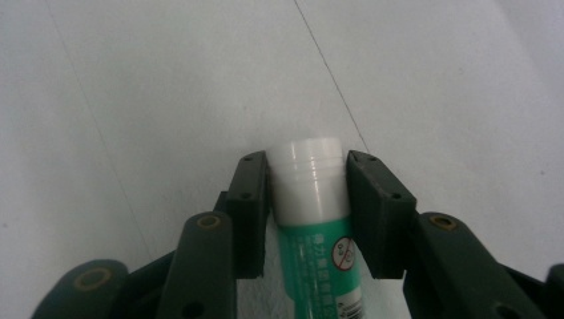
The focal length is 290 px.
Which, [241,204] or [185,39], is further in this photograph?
[185,39]

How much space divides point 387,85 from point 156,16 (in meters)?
0.096

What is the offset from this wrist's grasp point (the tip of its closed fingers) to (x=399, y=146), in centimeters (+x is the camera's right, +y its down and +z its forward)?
(3.7, -1.1, 0.1)

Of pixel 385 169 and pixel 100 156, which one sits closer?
pixel 385 169

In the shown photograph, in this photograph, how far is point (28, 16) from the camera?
0.113 m

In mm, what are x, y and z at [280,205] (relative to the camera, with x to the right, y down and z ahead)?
(0, 13, 84)

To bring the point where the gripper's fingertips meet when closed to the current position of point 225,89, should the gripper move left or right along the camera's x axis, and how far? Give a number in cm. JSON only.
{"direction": "left", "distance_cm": 3.1}

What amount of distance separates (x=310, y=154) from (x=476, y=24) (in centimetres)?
9.6

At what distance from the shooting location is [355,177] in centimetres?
8.3

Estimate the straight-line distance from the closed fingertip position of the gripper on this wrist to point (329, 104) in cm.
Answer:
3.0

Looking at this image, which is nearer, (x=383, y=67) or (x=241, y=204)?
(x=241, y=204)

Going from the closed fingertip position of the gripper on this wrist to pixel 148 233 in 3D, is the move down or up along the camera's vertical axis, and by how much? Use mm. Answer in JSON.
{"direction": "down", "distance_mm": 21}

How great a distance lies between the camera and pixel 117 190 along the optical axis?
0.109m

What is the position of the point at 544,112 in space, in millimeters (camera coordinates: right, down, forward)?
(106, -19, 116)

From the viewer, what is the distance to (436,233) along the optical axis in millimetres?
62

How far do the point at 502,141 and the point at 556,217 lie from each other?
0.036 m

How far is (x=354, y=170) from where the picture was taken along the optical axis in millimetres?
83

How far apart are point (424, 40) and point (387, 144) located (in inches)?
1.79

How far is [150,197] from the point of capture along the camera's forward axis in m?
0.110

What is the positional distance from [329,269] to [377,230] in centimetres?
1.7

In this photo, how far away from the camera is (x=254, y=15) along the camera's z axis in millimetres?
115

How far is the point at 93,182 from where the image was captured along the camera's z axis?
0.109 meters

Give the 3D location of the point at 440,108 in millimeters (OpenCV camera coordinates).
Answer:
(63, -20, 115)

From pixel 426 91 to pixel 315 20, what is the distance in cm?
5.2

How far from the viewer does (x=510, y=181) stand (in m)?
0.114
